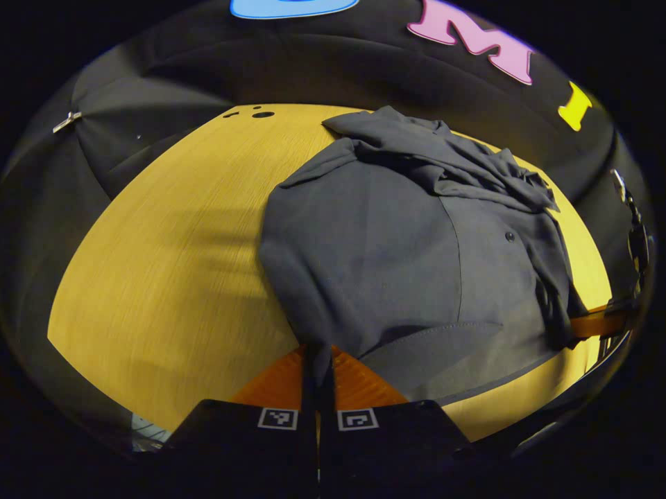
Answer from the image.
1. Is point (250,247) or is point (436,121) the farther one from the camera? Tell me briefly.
The farther one is point (436,121).
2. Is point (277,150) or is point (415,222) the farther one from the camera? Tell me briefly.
The farther one is point (277,150).
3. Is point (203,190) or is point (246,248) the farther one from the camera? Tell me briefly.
The farther one is point (203,190).
